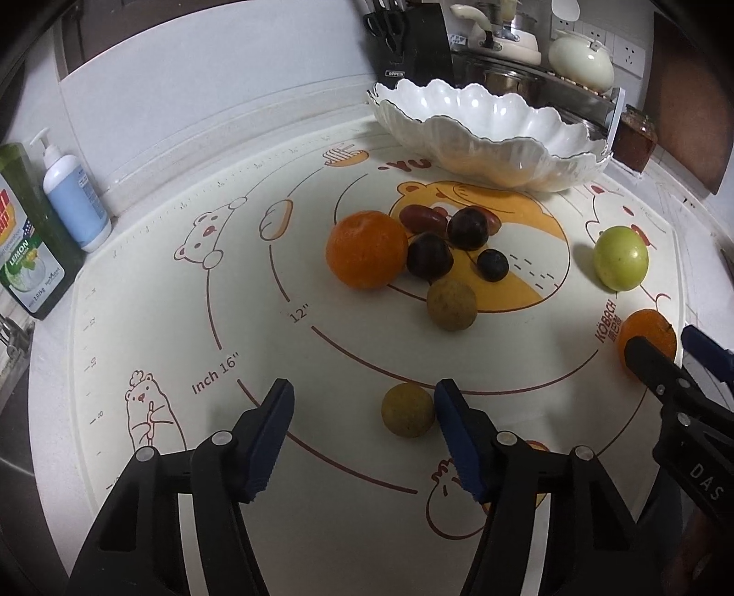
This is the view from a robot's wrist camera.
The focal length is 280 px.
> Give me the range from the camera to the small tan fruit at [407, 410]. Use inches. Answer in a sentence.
From where the picture was taken, the small tan fruit at [407, 410] is about 4.2 inches away.
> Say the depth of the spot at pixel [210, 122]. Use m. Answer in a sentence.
The spot at pixel [210, 122] sits 0.301 metres from the camera.
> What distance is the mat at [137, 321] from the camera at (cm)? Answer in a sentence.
The range from the camera to the mat at [137, 321] is 16.0 centimetres.
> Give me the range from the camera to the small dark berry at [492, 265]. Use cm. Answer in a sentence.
The camera is separated from the small dark berry at [492, 265] by 15.7 centimetres.
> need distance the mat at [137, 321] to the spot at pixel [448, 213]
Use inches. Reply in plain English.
Straight-line distance, the mat at [137, 321] to the spot at pixel [448, 213]: 10.0 inches.
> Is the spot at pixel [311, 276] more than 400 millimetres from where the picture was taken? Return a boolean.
false
